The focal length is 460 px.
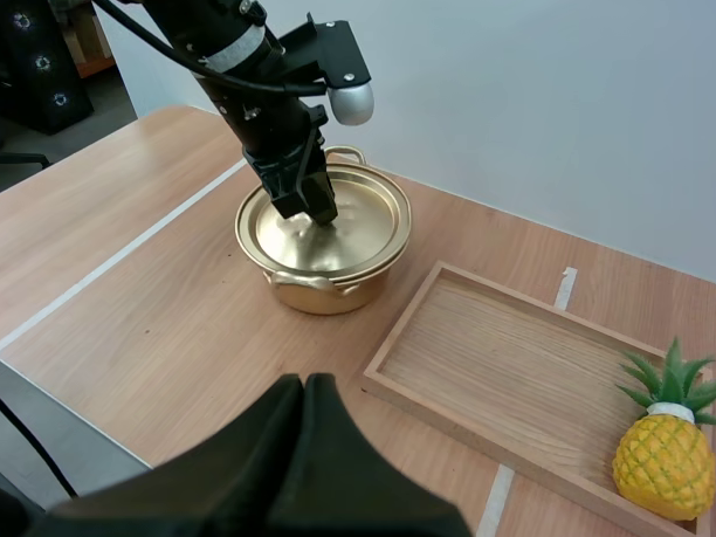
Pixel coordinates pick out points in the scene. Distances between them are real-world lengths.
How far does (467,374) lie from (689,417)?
0.162 m

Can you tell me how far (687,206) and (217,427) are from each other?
501 millimetres

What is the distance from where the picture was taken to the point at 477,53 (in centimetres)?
46.7

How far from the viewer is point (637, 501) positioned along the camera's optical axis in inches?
12.21

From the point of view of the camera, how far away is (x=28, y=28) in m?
1.681

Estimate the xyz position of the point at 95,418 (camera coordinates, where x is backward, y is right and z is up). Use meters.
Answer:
(-0.372, -0.218, -0.124)

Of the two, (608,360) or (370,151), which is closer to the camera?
(608,360)

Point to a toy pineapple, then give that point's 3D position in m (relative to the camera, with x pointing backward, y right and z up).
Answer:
(665, 453), at (-0.298, 0.204, -0.123)

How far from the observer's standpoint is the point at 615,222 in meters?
0.510

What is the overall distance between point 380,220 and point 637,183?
0.274 meters

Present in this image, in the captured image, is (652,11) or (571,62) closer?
(652,11)

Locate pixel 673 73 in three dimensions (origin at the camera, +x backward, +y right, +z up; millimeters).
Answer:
(-395, 277, 172)

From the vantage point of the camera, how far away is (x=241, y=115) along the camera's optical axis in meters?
0.319

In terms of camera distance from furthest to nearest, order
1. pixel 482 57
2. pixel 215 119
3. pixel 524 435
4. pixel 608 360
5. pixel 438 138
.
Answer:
pixel 215 119
pixel 438 138
pixel 482 57
pixel 608 360
pixel 524 435

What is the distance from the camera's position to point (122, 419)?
1.221 feet

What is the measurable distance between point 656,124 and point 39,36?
83.75 inches

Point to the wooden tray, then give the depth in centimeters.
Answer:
(505,358), 41.3 centimeters

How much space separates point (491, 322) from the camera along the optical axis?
0.441 meters

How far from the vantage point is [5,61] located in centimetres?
172.6
